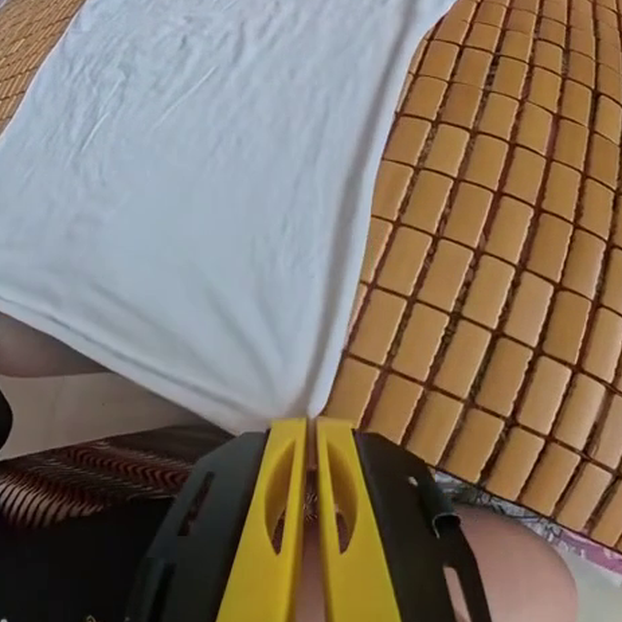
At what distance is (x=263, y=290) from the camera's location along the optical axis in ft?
0.764

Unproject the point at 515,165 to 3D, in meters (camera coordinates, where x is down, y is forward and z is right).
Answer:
(-0.099, 0.218, 0.127)

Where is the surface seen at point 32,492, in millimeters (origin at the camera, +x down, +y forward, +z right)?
(157, 276, -276)

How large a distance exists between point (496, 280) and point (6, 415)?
0.540 metres

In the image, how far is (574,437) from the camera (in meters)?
0.175

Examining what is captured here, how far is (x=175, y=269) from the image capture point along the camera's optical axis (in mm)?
255

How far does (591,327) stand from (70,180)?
427 mm

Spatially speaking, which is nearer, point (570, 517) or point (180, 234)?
point (570, 517)

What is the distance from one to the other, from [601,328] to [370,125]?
7.54 inches

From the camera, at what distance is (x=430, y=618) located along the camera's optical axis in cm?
4.9

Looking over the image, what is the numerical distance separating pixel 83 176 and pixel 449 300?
324 mm

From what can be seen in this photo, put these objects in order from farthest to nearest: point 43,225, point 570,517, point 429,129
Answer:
point 43,225 > point 429,129 > point 570,517

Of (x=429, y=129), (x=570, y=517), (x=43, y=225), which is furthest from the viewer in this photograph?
(x=43, y=225)

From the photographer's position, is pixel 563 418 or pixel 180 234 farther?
pixel 180 234

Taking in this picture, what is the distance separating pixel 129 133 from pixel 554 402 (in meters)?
0.380

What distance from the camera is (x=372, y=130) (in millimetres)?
244

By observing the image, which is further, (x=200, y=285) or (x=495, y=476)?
(x=200, y=285)

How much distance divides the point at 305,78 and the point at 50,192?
0.256 metres

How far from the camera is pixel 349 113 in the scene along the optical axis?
251 mm

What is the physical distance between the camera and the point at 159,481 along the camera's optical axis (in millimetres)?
351

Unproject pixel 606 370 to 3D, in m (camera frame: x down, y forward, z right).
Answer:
(0.023, 0.178, 0.171)

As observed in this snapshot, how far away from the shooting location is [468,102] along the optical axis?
0.237m

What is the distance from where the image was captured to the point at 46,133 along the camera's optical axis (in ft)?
1.144
